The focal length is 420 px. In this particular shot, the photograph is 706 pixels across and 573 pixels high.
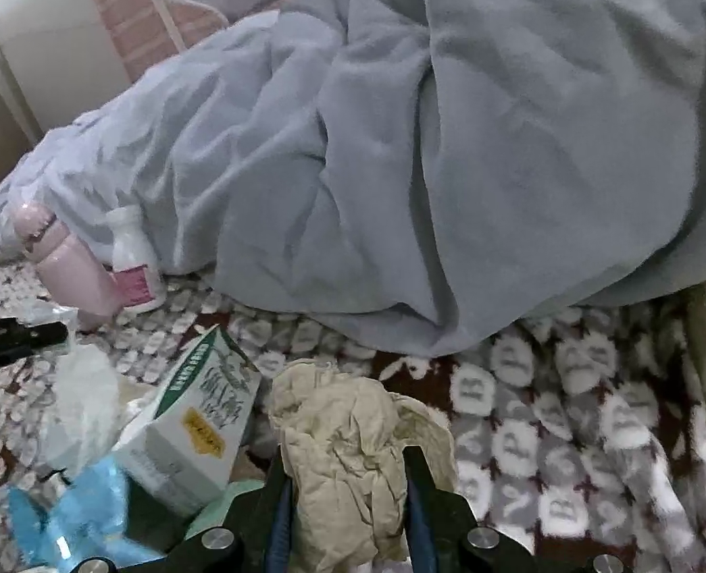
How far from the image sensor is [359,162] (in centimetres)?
21.3

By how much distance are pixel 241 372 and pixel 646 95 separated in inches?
10.35

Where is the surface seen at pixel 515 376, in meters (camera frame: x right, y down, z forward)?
(0.088, 0.046, 0.209)

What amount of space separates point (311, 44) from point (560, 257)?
0.217 m

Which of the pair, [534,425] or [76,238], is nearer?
[534,425]

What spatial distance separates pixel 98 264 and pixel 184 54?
0.879ft

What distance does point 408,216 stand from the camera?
21.6 centimetres

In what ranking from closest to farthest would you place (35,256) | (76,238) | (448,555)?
(448,555), (35,256), (76,238)

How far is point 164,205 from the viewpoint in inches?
12.83

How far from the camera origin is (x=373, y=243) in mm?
222

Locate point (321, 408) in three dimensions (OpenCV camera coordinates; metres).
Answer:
(-0.009, 0.037, 0.121)

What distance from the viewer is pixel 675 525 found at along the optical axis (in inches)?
4.45

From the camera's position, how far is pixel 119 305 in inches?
16.93

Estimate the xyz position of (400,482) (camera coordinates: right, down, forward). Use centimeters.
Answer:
(1.3, 5.2, 10.2)

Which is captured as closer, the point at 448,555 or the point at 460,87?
the point at 448,555

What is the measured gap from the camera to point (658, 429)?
0.512 ft

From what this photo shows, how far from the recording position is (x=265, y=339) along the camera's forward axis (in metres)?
0.310

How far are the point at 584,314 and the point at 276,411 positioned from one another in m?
0.181

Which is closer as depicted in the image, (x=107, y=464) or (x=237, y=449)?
(x=107, y=464)

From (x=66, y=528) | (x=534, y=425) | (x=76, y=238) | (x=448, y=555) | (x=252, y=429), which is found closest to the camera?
(x=448, y=555)

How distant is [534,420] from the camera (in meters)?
0.187

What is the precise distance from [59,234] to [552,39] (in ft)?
1.479

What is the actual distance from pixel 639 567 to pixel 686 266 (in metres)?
0.139
